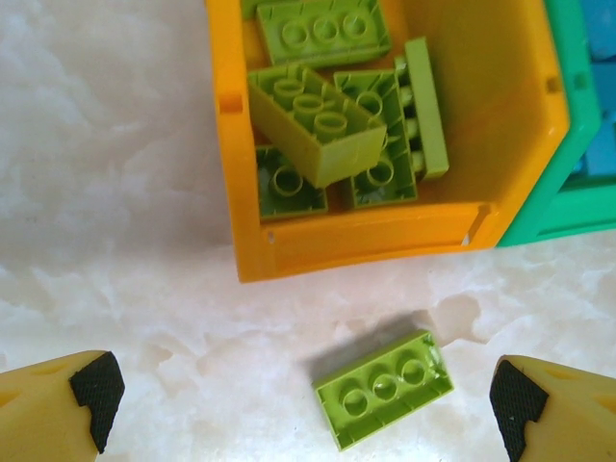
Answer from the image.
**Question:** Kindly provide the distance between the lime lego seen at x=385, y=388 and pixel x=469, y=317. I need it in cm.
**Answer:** 6.2

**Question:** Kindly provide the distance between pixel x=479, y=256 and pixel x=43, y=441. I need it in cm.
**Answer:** 20.4

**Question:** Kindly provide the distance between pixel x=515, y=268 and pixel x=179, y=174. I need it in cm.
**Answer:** 18.9

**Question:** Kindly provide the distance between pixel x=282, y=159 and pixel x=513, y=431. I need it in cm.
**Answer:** 13.0

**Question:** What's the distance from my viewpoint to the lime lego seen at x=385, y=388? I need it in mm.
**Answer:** 184

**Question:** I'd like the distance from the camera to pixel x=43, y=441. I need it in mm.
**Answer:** 69

